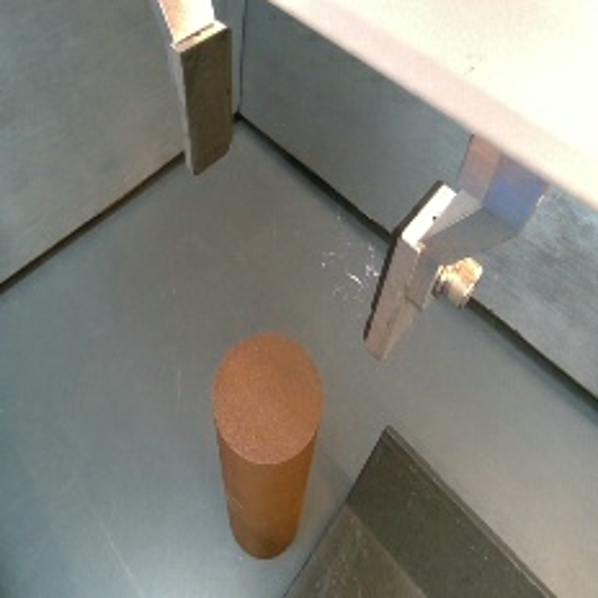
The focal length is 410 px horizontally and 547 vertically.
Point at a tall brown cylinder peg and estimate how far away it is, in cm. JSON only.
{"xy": [266, 390], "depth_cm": 14.7}
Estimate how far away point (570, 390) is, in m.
0.261
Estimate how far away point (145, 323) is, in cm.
28.4
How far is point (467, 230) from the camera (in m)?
0.098
